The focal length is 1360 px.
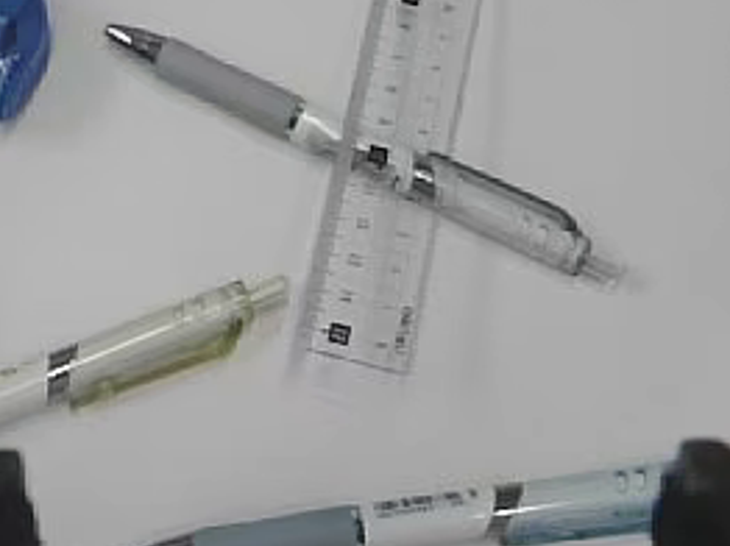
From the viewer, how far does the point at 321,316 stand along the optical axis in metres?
0.35

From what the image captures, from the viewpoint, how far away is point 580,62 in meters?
0.38

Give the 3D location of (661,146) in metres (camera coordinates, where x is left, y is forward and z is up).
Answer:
(-0.082, 0.376, 0.035)

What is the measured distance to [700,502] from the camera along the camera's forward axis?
10.7cm

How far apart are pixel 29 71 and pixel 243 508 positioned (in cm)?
12.2

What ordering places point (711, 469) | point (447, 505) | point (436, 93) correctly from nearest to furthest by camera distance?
point (711, 469) < point (447, 505) < point (436, 93)

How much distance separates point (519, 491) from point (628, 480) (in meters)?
0.03

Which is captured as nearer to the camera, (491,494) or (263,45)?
(491,494)

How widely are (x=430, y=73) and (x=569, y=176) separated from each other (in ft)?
0.15

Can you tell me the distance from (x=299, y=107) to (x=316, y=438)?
0.09 m

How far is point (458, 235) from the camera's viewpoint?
0.36 meters

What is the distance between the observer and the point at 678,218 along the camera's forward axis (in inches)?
14.58

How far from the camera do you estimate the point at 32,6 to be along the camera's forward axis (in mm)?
344

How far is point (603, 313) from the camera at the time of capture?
0.36 meters

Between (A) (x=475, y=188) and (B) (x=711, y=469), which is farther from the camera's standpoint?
(A) (x=475, y=188)

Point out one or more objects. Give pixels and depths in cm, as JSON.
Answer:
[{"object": "ruler", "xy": [399, 98], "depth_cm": 35.9}, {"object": "blue pen", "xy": [405, 522], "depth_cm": 32.8}]

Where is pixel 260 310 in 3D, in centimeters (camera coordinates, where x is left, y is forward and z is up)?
(2.6, 34.5, -0.9)

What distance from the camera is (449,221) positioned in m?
0.36
